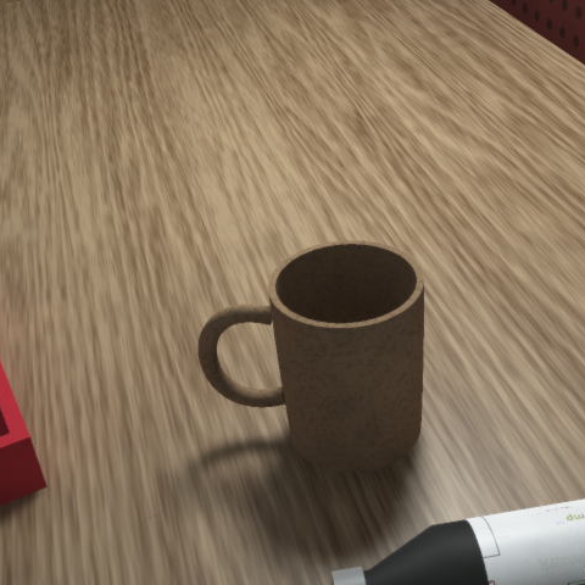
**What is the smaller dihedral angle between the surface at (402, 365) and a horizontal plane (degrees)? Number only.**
89

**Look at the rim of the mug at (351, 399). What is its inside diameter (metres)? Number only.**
0.072

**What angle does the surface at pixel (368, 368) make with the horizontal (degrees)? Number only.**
89

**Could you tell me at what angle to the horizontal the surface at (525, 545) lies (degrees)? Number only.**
12

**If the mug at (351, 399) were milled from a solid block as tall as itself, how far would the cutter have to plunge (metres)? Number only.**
0.091

